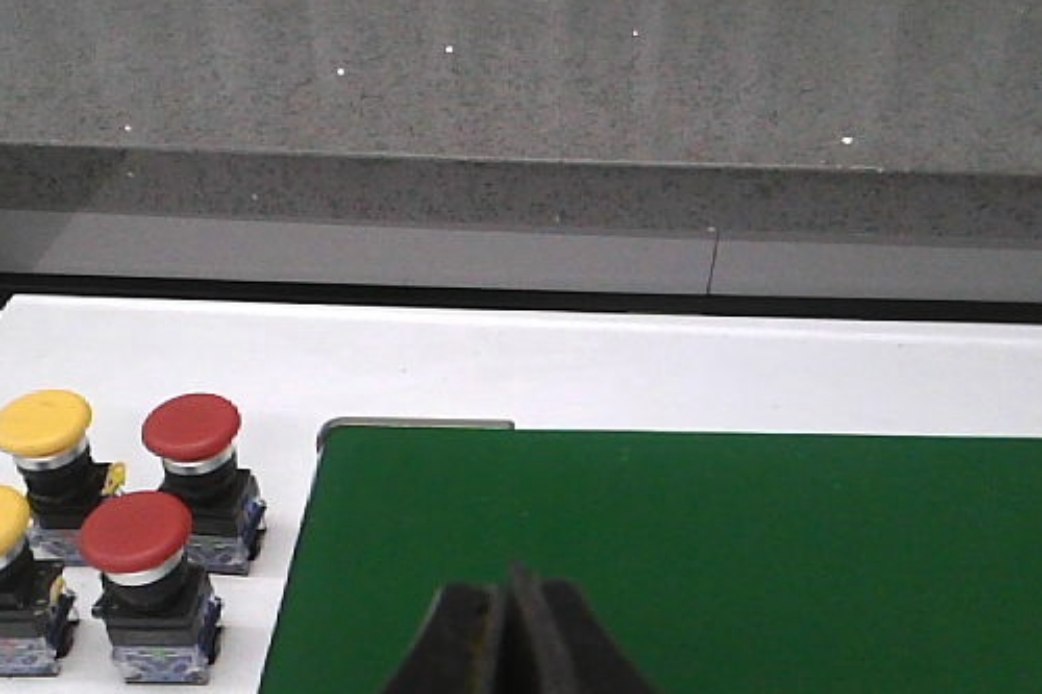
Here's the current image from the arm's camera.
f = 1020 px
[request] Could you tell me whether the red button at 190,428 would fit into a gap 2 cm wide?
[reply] No
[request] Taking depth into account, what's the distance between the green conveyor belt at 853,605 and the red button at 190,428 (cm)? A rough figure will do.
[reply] 25 cm
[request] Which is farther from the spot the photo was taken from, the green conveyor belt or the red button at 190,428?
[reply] The red button
